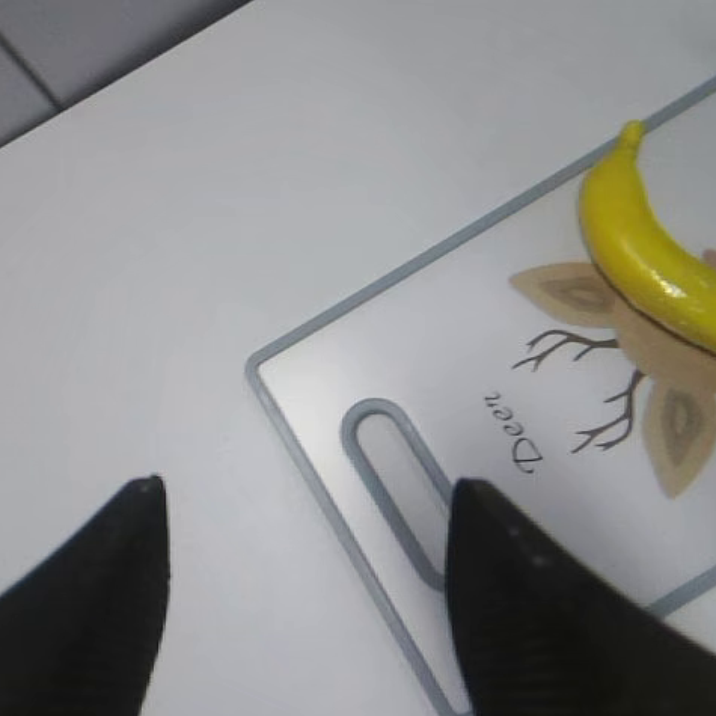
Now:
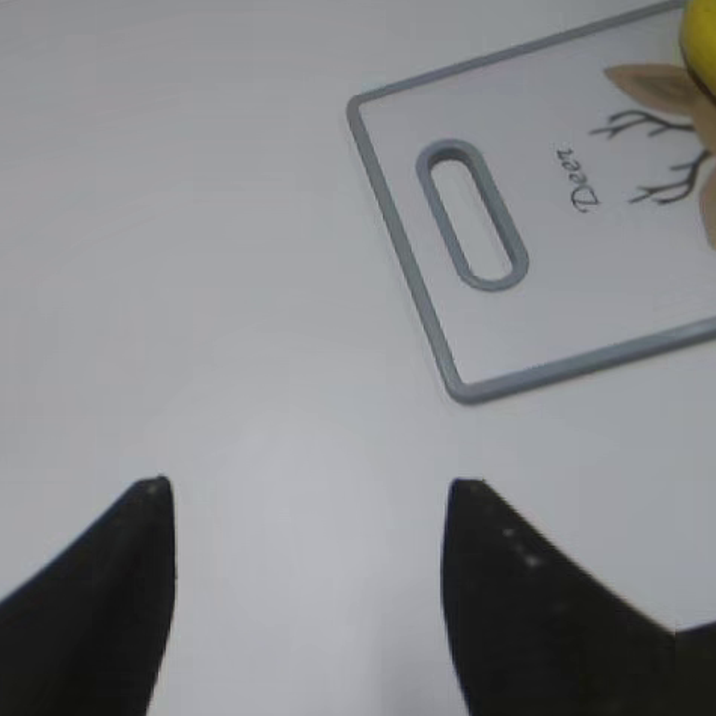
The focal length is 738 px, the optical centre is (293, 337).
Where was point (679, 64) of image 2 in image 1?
[585, 259]
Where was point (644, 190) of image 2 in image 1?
[584, 434]
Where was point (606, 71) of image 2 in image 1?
[512, 281]
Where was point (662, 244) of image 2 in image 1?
[615, 499]
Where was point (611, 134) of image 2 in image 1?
[535, 365]
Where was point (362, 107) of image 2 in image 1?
[262, 369]
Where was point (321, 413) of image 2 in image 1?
out of view
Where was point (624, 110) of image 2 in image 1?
[542, 331]
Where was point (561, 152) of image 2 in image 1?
[489, 398]
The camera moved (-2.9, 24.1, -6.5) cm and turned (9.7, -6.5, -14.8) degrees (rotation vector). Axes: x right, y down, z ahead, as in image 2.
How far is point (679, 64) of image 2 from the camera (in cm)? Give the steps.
Same point in image 1: (585, 259)
Lens distortion: small
Corrected for the turn = (585, 259) rotated by (-9.7, 6.5, 14.8) degrees = (683, 475)
Shift in y = 475 - 64 = 411 px
Pixels from centre = 475 - 337 = 138 px
Depth = (focal length * move down - pixels from centre * move ahead) / shift = (738 * 24.1 - 138 * (-6.5)) / 411 = (17785.8 - (-897)) / 411 = 18682.8 / 411 = 45.5 cm
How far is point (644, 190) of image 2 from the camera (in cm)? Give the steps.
Same point in image 1: (584, 434)
Lens distortion: small
Corrected for the turn = (584, 434) rotated by (-9.7, 6.5, 14.8) degrees = (646, 664)
Shift in y = 664 - 190 = 474 px
Pixels from centre = 664 - 337 = 327 px
Depth = (focal length * move down - pixels from centre * move ahead) / shift = (738 * 24.1 - 327 * (-6.5)) / 474 = (17785.8 - (-2125.5)) / 474 = 19911.3 / 474 = 42.0 cm
